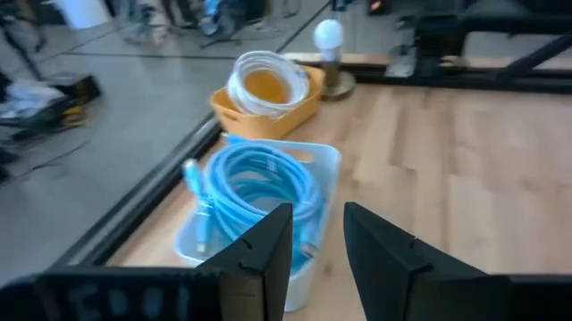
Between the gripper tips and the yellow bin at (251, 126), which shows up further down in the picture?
The gripper tips.
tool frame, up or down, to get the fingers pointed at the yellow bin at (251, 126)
Down.
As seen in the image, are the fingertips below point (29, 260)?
Nope.
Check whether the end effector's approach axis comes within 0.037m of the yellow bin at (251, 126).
Nope.
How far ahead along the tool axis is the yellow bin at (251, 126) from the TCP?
Roughly 394mm.
